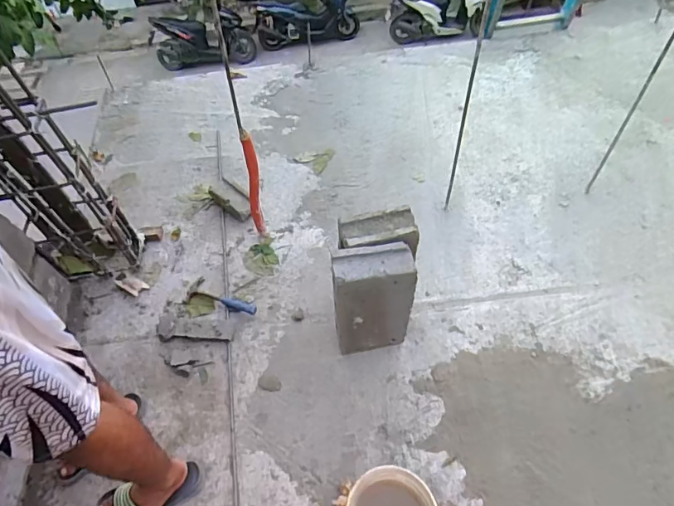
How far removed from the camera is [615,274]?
1.60 metres

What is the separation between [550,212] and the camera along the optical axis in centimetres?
175.1

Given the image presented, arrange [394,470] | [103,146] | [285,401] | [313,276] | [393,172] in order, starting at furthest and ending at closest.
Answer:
[103,146] > [393,172] > [313,276] > [285,401] > [394,470]

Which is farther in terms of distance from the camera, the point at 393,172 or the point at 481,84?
the point at 481,84

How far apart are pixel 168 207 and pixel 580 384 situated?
5.066ft

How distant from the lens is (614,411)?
1.31 m

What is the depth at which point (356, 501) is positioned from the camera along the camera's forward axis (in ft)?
3.56

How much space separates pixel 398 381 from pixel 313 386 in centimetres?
25.2

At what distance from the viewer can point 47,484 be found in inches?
48.87

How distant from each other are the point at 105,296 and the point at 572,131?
1976 millimetres

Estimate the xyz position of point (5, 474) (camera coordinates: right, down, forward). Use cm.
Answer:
(-85.1, 56.9, 115.8)

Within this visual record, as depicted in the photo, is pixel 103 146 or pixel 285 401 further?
pixel 103 146

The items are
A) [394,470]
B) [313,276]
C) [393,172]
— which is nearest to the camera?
[394,470]

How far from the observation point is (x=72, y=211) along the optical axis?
151.4 cm

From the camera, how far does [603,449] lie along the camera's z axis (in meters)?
1.26

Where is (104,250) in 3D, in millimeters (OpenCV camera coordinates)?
(-840, -11, 1643)

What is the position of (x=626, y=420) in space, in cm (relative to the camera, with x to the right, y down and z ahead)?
(77.2, 45.0, 129.0)

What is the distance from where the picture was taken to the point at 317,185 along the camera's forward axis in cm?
188.8

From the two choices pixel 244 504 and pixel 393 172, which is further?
pixel 393 172

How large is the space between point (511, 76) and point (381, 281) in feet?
5.33

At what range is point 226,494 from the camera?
4.008 feet

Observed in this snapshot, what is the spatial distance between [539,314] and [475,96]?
1.14 m

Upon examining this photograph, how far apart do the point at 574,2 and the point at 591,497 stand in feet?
7.39
